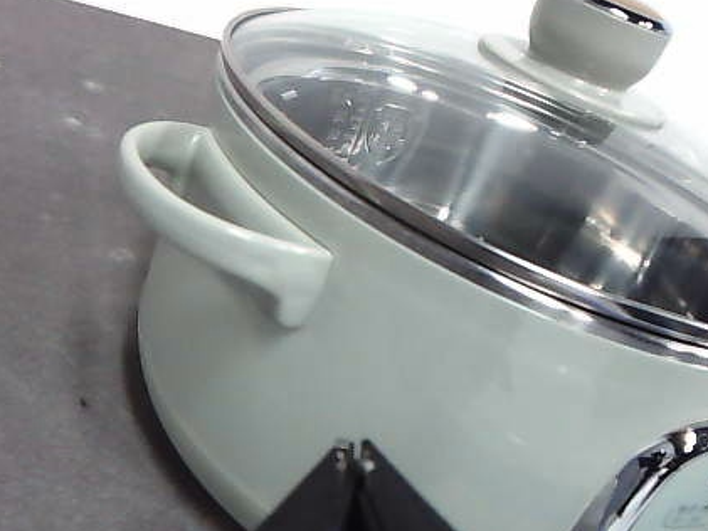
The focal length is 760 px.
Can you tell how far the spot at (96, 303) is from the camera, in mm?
344 millimeters
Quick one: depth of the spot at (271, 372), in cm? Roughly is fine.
22 centimeters
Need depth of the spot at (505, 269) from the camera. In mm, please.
176 millimeters
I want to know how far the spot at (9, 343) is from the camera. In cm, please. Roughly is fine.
30 centimeters
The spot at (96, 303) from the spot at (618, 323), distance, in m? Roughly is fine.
0.24 meters
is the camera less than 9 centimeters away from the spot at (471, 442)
no
